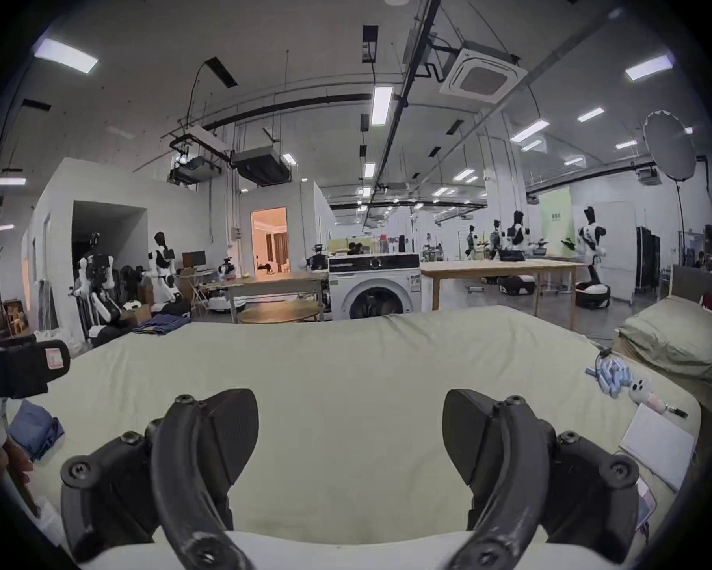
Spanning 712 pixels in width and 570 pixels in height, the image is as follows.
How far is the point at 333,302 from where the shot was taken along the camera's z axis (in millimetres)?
1404

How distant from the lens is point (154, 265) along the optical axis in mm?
2635

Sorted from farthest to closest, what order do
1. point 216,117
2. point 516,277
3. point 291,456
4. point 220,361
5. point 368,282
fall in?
point 216,117 > point 516,277 > point 368,282 > point 220,361 > point 291,456

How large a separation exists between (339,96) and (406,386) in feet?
14.211

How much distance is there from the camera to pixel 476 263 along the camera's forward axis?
1.656 metres

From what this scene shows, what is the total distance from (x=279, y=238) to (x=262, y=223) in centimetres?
78.1

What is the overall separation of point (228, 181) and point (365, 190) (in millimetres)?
4995

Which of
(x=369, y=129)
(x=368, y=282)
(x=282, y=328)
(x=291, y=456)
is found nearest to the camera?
(x=291, y=456)

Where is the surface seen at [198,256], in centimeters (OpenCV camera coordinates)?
(-388.4, -71.9, 462.4)

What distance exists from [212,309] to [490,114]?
293.13 inches

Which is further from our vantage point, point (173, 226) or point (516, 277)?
point (173, 226)

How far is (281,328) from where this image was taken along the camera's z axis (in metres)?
0.934

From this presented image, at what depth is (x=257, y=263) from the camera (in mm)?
6718

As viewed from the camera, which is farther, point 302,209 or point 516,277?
point 302,209

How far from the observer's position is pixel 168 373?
1.527ft

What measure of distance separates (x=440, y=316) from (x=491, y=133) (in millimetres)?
7264

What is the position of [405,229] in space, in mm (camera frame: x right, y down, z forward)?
(1774, -2005, 7794)

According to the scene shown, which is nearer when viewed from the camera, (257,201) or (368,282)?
(368,282)

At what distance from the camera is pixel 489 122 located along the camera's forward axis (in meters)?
4.889

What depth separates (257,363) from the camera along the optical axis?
584 mm

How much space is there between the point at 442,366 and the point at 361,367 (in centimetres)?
20.6

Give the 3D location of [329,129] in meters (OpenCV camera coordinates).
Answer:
(-0.835, -5.228, 6.350)

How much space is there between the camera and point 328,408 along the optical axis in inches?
15.35
